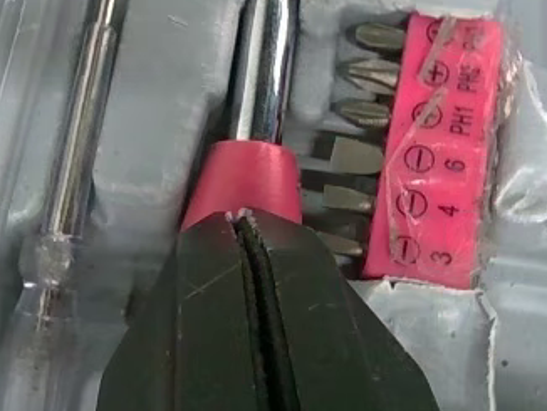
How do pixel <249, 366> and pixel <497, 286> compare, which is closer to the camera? pixel <249, 366>
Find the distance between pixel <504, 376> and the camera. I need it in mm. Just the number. 109
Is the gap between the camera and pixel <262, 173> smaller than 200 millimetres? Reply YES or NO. YES
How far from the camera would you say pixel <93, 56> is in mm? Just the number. 106
